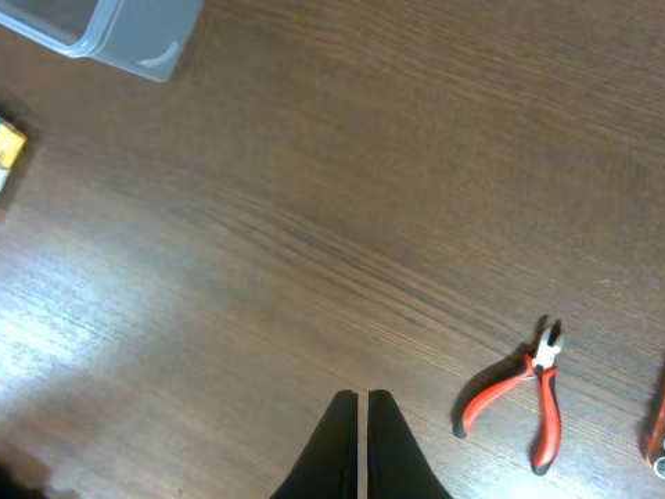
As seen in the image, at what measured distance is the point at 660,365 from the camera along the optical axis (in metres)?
0.306

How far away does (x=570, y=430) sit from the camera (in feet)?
1.061

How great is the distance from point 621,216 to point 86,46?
0.378 m

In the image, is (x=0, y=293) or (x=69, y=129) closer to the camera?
(x=69, y=129)

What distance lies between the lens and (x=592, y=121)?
0.309 m

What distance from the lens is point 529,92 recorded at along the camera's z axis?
31.9 cm

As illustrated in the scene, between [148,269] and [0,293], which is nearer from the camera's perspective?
[148,269]

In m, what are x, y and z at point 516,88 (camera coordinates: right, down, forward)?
(0.135, -0.118, 0.321)

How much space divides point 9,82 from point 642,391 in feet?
1.962

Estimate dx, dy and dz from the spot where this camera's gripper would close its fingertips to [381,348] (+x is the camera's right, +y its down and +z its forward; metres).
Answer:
(0.035, 0.044, 0.262)

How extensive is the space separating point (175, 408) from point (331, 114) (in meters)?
0.289

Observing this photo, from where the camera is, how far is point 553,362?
32.4 cm

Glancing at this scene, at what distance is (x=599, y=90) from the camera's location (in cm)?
30.7

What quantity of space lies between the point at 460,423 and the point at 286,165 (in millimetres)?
244

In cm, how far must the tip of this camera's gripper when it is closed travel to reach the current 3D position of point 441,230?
26.2

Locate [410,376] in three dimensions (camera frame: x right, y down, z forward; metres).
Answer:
(0.062, 0.100, 0.352)

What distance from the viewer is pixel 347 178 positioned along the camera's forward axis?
0.356 metres

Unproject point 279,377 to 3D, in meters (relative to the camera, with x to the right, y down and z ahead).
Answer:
(-0.044, 0.107, 0.380)

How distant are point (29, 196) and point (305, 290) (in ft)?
0.926

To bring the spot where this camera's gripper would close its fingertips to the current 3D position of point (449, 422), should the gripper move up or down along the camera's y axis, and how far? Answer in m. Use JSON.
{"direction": "down", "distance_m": 0.100}

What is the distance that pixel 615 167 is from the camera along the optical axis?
30.7cm

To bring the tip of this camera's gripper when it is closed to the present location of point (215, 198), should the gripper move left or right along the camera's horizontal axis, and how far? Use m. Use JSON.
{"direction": "left", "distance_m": 0.103}

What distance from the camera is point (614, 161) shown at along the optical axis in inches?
12.08

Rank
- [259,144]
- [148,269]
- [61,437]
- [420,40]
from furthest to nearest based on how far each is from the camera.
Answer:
[61,437], [148,269], [259,144], [420,40]

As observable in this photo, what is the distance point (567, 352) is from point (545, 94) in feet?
0.621

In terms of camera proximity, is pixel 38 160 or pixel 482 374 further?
pixel 38 160

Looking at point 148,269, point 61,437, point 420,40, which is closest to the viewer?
point 420,40
